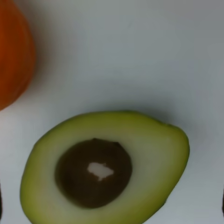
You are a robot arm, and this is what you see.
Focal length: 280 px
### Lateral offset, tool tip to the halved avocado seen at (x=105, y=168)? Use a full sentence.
Centering the tool tip on the halved avocado seen at (x=105, y=168) calls for a sideways translation of 0.4 centimetres left.

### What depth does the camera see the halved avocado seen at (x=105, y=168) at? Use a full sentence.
The halved avocado seen at (x=105, y=168) is at a depth of 14.0 centimetres.

